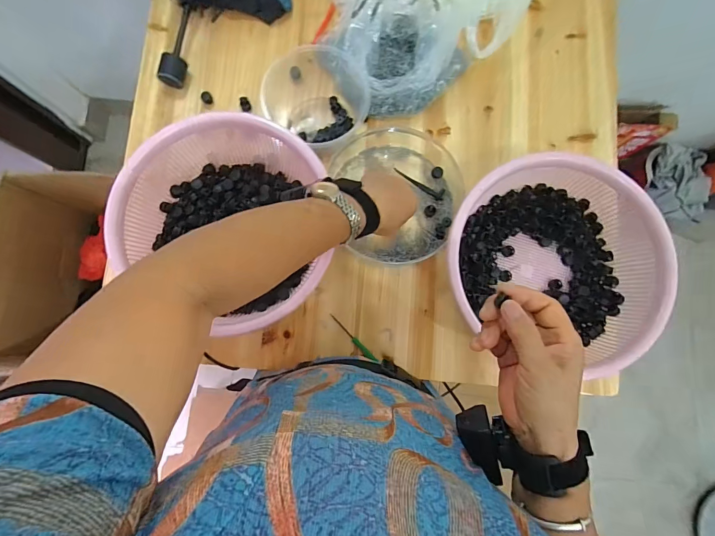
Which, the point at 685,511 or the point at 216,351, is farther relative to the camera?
the point at 685,511

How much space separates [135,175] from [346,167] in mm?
289

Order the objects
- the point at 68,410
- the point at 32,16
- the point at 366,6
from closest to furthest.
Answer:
the point at 68,410 → the point at 366,6 → the point at 32,16

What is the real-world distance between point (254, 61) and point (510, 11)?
0.408 meters

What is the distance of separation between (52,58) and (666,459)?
8.187ft

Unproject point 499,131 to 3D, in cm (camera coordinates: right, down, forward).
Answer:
(22.6, -21.8, 59.2)

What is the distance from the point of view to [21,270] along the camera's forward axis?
0.994 m

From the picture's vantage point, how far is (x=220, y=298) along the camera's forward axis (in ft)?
0.931

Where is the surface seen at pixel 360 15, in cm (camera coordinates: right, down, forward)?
(0.4, -35.8, 52.5)

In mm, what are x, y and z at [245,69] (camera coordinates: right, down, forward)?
(-180, -322, 599)

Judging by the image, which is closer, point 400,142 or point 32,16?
point 400,142

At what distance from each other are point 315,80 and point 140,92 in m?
0.281

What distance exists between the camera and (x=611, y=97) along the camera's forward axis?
23.79 inches

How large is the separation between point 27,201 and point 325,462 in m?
1.201

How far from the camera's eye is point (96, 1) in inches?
49.52

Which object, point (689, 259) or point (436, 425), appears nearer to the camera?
point (436, 425)

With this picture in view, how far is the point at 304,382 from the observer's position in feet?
1.120

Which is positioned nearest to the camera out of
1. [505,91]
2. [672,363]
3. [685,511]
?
[505,91]

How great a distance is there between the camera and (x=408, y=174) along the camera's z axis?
1.897 feet

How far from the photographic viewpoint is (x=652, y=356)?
147.7cm

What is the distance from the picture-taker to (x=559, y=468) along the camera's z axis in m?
0.296

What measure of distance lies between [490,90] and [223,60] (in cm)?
43.5

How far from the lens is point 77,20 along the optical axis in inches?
49.10
